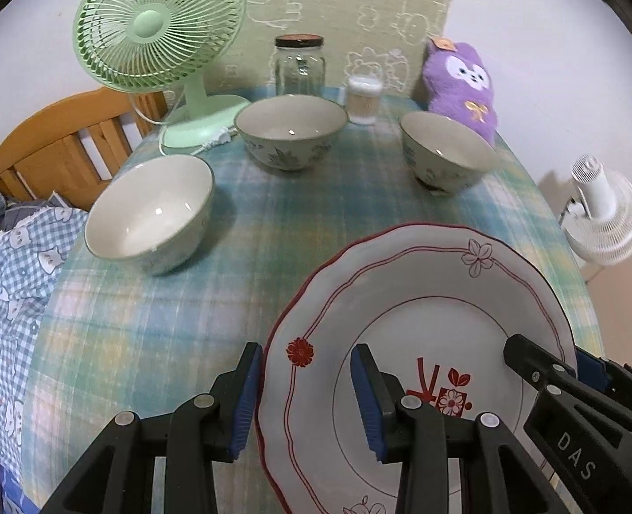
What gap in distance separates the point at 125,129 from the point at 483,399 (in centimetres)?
77.8

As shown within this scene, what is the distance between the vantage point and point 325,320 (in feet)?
0.385

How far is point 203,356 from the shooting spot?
0.188 m

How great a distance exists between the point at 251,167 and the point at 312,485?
0.327 meters

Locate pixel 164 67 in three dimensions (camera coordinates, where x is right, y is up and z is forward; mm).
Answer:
(-173, 228, 225)

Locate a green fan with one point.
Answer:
[157,32]

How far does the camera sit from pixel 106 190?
0.199m

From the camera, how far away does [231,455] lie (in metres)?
0.057

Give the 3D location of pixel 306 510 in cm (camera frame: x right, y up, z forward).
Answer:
(-0.2, -9.8, 7.1)

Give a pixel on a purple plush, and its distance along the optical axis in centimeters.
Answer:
(463, 85), 33.3 centimeters

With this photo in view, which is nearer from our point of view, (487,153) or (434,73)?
(487,153)

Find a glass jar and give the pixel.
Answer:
[299, 65]

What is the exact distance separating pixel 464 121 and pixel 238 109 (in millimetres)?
366

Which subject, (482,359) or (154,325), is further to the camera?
(154,325)

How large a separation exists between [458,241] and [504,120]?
59.1 centimetres

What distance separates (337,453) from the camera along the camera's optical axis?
102mm

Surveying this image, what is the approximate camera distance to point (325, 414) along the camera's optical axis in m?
0.106

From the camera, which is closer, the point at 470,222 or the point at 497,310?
the point at 497,310

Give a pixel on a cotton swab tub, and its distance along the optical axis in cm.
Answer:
(364,98), 36.2 cm

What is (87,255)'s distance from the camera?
0.782 feet

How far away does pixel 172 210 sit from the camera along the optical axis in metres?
0.238
